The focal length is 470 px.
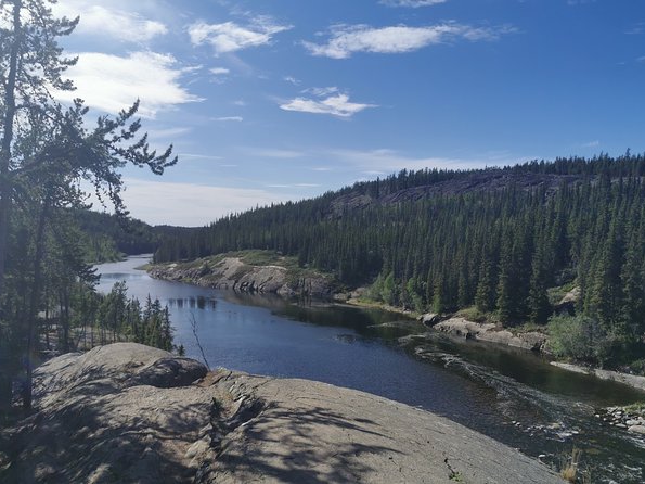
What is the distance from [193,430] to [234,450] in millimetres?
3398

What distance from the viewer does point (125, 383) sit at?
69.1ft

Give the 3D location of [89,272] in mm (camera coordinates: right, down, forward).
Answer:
(-18226, 2420, 37185)

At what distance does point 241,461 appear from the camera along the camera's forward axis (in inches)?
492

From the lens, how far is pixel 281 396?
17.8 meters

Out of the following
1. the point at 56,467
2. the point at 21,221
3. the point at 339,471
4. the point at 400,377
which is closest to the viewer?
the point at 339,471

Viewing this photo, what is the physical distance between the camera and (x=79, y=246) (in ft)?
142

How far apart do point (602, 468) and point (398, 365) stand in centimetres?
3527

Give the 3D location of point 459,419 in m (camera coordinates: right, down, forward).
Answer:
(13.17, 17.07, 45.35)

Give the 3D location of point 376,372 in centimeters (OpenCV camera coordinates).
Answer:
(729, 1753, 6329)

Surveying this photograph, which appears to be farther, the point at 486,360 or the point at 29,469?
the point at 486,360

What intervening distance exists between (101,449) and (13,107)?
45.9ft

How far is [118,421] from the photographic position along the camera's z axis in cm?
1632

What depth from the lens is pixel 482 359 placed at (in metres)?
73.4

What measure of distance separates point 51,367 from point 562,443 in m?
40.4

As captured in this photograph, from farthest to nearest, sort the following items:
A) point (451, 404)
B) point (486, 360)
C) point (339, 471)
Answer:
point (486, 360), point (451, 404), point (339, 471)

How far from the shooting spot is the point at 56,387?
28.6 metres

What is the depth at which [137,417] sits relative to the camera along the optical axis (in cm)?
1653

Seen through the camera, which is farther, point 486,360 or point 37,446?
point 486,360

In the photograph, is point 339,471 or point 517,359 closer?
point 339,471

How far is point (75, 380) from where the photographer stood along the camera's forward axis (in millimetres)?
26916

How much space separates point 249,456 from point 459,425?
11.1 m

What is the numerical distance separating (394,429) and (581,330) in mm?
70287
